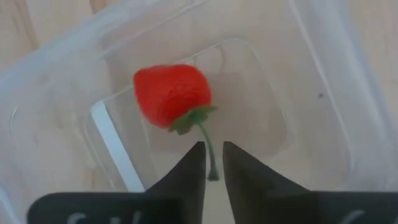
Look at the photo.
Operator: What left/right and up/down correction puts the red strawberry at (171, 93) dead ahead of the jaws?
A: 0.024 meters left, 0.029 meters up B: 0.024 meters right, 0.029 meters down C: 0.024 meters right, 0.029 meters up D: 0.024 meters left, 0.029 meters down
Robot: A
